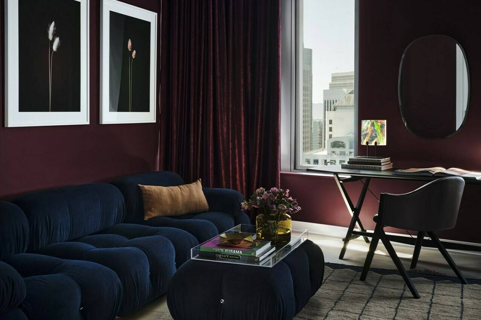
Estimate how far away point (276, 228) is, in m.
3.359
